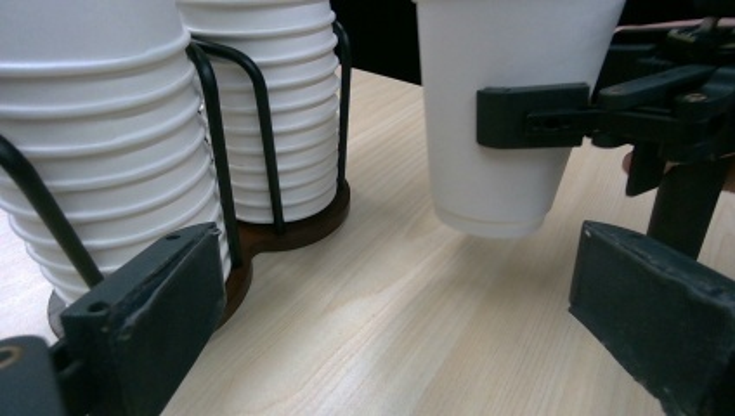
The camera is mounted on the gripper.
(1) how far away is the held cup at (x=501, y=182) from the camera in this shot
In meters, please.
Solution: 0.171 meters
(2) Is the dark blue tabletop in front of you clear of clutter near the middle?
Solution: The tabletop is pale wood, not dark blue.
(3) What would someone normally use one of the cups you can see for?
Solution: Holding a drink
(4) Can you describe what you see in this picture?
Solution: Two stacks of white cups stand in a black wire holder with a brown base on a light wooden table, while another black gripper holds a single white cup to the right.
